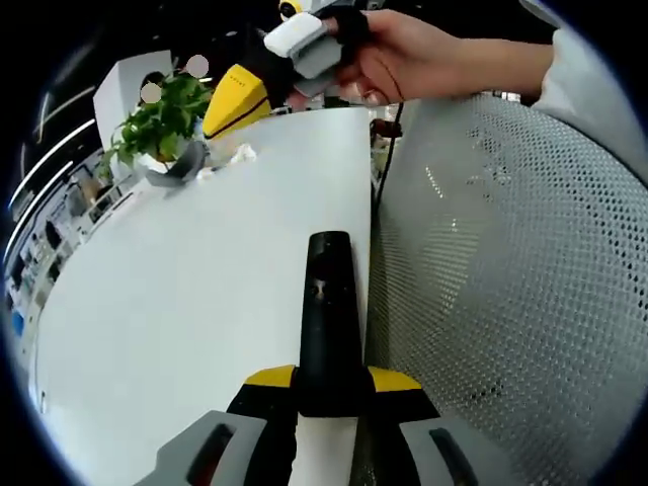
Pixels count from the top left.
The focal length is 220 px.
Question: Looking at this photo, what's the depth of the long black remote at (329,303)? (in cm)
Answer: 12.3 centimetres

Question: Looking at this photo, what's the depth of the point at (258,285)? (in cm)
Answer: 17.4 centimetres

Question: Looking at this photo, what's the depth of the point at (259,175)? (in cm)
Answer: 34.8 centimetres

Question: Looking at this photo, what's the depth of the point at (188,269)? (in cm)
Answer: 19.5 centimetres

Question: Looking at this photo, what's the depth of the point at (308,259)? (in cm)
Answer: 15.0 centimetres

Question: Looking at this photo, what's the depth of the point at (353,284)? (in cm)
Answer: 13.9 centimetres

